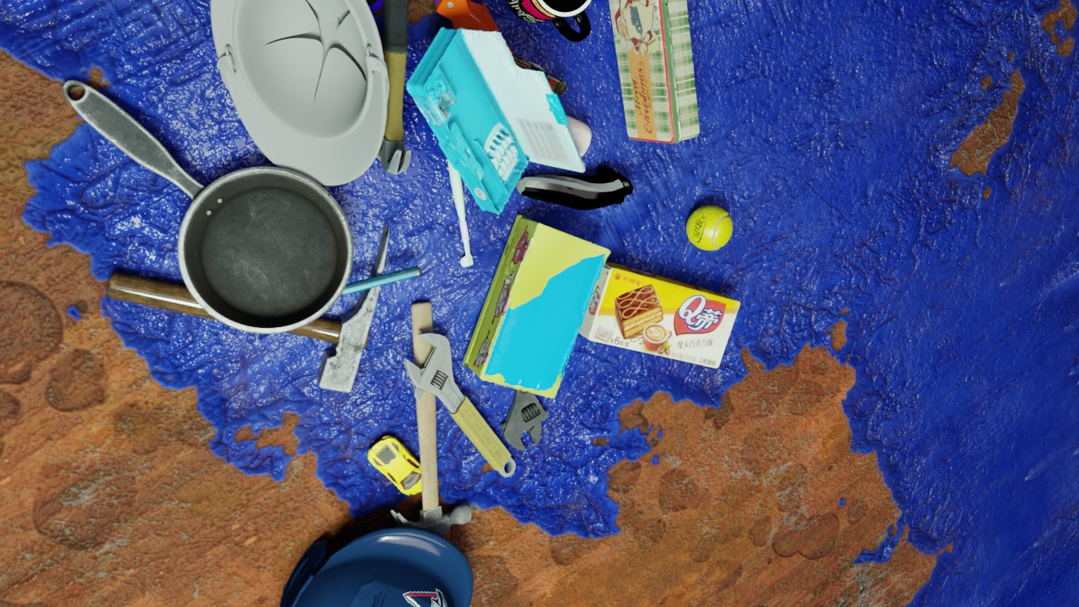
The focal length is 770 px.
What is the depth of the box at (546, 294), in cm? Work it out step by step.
Edge pixels: (564, 232), (505, 386)
Actual size ≈ 22.1 cm
Size in pixels = √((564 - 505)² + (386 - 232)²) = 165 px
Depth = focal length × actual size / size in pixels = 770 × 22.1 / 165 = 103.1 cm
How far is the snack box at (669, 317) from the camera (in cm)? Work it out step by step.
Edge pixels: (591, 300), (729, 336)
Actual size ≈ 20.9 cm
Size in pixels = √((729 - 591)² + (336 - 300)²) = 143 px
Depth = focal length × actual size / size in pixels = 770 × 20.9 / 143 = 112.5 cm
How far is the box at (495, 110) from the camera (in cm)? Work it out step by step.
Edge pixels: (439, 29), (522, 174)
Actual size ≈ 19.2 cm
Size in pixels = √((522 - 439)² + (174 - 29)²) = 167 px
Depth = focal length × actual size / size in pixels = 770 × 19.2 / 167 = 88.5 cm
